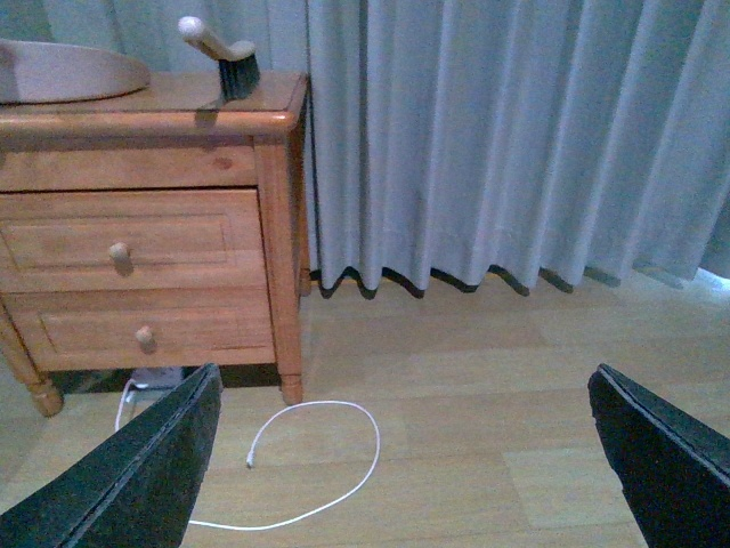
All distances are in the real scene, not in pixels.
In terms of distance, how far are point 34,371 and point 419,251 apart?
718 mm

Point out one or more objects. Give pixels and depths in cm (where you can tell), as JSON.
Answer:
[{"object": "white cable", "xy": [378, 436]}, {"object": "brush", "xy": [225, 59], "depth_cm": 59.0}]

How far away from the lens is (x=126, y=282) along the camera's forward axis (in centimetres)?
63.0

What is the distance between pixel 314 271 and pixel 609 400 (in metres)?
1.012

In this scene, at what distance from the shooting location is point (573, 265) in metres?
0.996

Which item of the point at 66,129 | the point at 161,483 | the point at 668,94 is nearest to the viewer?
the point at 161,483

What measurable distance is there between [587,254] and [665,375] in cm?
29.0

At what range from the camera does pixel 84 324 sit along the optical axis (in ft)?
2.187

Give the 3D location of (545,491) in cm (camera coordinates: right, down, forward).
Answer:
(27.1, 31.9, 67.7)

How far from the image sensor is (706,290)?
1.135 meters

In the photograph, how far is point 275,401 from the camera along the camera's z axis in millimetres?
824

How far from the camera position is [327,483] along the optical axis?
677 mm

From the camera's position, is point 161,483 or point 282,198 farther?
point 282,198

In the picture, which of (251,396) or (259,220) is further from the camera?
(251,396)

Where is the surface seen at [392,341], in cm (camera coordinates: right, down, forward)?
(5.9, 13.5, 97.9)

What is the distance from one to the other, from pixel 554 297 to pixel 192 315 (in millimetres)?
849

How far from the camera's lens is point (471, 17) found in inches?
30.65

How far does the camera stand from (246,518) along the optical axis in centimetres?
62.9
